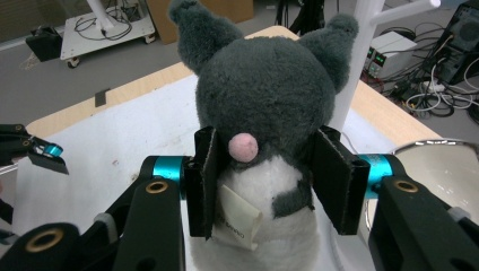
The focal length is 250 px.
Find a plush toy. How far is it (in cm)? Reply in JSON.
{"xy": [271, 79], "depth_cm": 8.7}
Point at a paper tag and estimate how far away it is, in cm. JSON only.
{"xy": [238, 220], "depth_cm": 8.3}
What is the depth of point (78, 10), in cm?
207.5
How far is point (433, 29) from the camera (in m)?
1.633
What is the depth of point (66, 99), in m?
1.474
